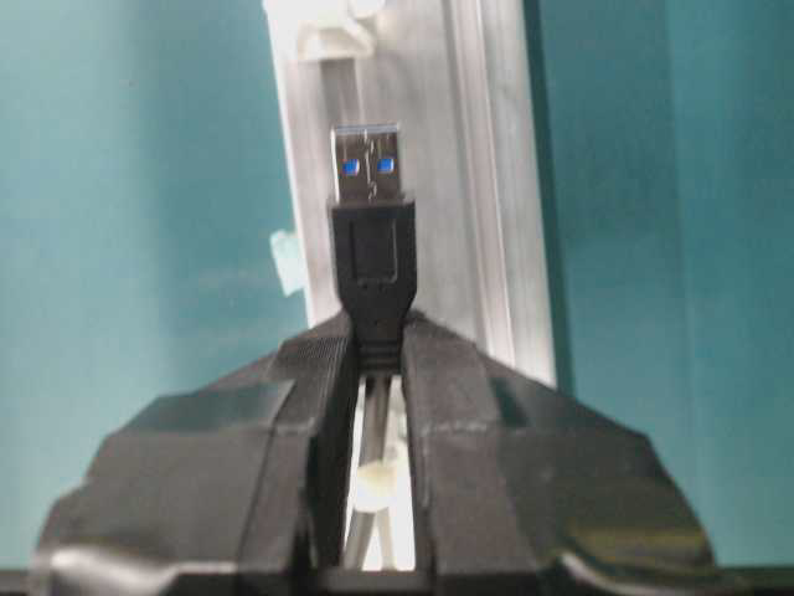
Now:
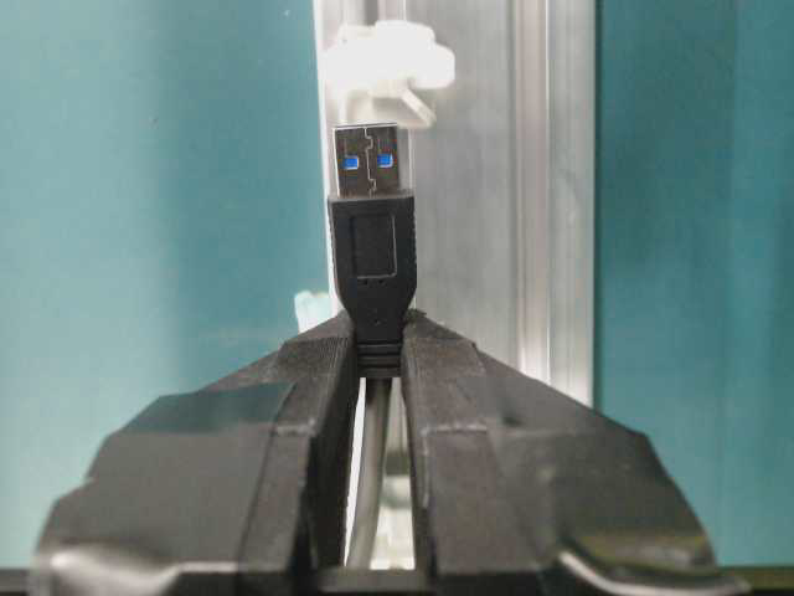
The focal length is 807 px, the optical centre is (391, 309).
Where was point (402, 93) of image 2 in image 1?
[343, 22]
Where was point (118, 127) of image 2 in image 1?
[96, 91]
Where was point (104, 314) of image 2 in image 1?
[96, 268]
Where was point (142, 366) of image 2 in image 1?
[133, 315]
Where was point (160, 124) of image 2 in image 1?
[134, 85]
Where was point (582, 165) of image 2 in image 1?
[518, 75]
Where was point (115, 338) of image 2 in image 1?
[107, 289]
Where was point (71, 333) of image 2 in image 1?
[66, 288]
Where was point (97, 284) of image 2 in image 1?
[87, 240]
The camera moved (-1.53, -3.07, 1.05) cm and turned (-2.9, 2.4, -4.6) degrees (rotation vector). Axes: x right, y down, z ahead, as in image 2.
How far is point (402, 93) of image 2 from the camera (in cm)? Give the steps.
Match in image 1: (343, 22)
Lens distortion: small
Without the rotation = (343, 22) rotated by (2.9, -2.4, 4.6) degrees = (333, -30)
Parallax in y = -30 - 93 = -123 px
Pixels from centre = -30 - 309 = -339 px
Depth = (focal length × move down - pixels from centre × move ahead) / parallax = (807 × (-3.07) - (-339) × 1.05) / (-123) = (-2477.49 - (-355.95)) / (-123) = -2121.54 / (-123) = 17.2 cm
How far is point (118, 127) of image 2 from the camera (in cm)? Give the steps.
Match in image 1: (96, 91)
Lens distortion: small
Without the rotation = (96, 91) rotated by (2.9, -2.4, 4.6) degrees = (73, 17)
Parallax in y = 17 - 127 = -110 px
Pixels from centre = 17 - 309 = -292 px
Depth = (focal length × move down - pixels from centre × move ahead) / parallax = (807 × (-3.07) - (-292) × 1.05) / (-110) = (-2477.49 - (-306.6)) / (-110) = -2170.89 / (-110) = 19.7 cm
